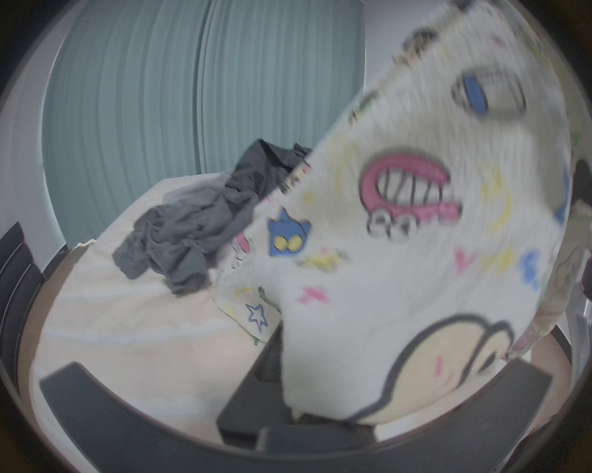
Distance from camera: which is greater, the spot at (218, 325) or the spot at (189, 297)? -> The spot at (189, 297) is the farther one.
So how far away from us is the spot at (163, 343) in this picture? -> Looks like 111 millimetres.
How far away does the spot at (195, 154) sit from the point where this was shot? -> Roughly 1042 millimetres.
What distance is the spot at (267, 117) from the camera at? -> Looks like 1167 millimetres.
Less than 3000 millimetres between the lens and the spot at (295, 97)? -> Yes
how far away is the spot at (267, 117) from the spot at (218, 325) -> Estimated: 1525 millimetres.
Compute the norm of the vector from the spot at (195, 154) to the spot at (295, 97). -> approx 1015 millimetres
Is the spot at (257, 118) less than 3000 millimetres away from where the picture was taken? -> Yes
